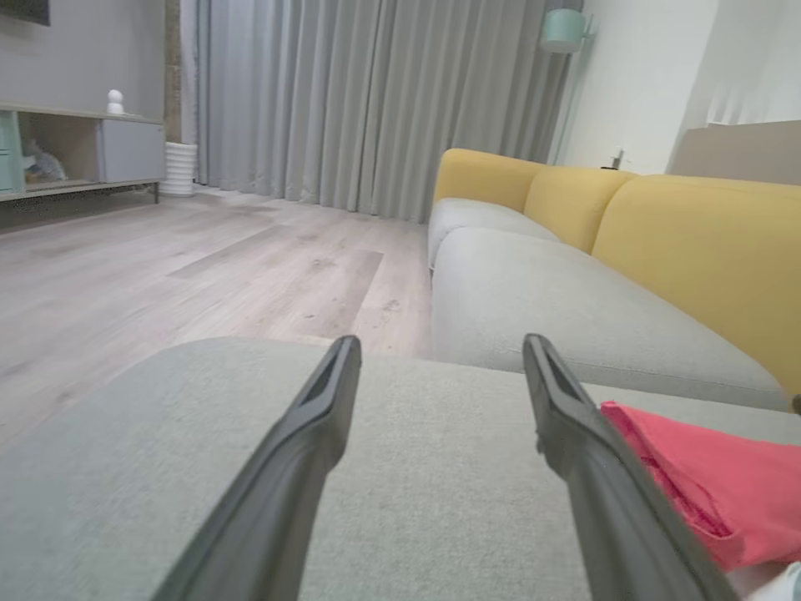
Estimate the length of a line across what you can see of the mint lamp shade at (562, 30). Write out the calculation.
Real size ≈ 26.9 cm
Edges: (543, 27), (583, 34)
Size in pixels = √((583 - 543)² + (34 - 27)²) = 41 px
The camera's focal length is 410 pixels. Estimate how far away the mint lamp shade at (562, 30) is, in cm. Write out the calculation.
Depth = focal length · real size / size in pixels = 410 · 26.9 / 41 = 269.0 cm
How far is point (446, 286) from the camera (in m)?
1.068
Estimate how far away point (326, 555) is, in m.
0.206
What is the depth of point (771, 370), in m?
0.746
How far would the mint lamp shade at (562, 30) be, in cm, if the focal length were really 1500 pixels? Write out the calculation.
Depth = focal length · real size / size in pixels = 1500 · 26.9 / 41 = 984.1 cm
